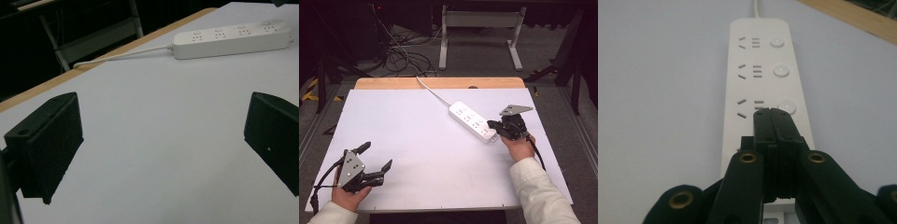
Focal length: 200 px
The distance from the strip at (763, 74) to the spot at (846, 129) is 9.5 centimetres.
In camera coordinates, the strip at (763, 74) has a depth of 18.6 centimetres.
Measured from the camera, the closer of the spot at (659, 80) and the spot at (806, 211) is the spot at (806, 211).
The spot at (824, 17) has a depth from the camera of 29.6 centimetres.
